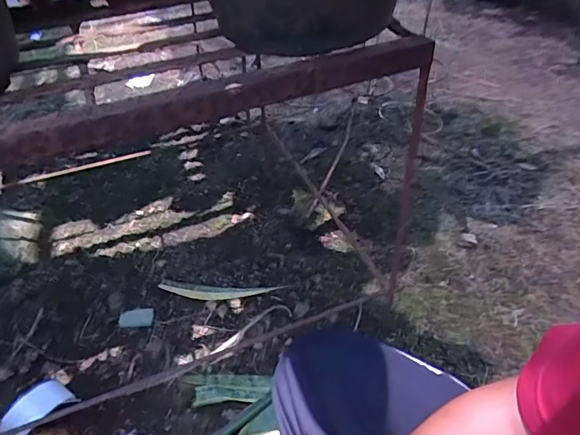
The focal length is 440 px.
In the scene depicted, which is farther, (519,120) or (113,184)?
(519,120)

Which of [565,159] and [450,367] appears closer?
[450,367]

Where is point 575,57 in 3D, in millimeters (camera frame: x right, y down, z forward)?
(1094, -612, 1663)

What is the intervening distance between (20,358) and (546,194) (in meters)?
1.09

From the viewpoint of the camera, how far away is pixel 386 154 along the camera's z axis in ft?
3.72

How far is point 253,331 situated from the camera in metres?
0.74

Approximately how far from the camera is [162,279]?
0.82m

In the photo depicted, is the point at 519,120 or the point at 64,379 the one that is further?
the point at 519,120

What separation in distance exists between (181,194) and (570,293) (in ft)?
2.64

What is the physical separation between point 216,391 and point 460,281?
1.553 feet

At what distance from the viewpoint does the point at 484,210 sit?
0.96 meters

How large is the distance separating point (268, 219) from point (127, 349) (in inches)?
14.70

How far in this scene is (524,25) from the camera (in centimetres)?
196.8

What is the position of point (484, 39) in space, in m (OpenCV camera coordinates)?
(0.826, -0.757, 1.838)

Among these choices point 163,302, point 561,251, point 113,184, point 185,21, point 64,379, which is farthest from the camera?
point 113,184

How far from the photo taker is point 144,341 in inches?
28.71

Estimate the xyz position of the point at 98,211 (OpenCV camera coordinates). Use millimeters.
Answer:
(-433, -15, 1004)

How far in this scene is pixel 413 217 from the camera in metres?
0.95

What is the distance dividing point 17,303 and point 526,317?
887 millimetres

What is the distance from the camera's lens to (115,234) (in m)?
0.92

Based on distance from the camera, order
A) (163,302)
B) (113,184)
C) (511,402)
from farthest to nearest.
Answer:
1. (113,184)
2. (163,302)
3. (511,402)

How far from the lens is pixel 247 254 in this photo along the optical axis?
873 millimetres

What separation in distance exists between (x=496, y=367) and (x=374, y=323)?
19.6 centimetres
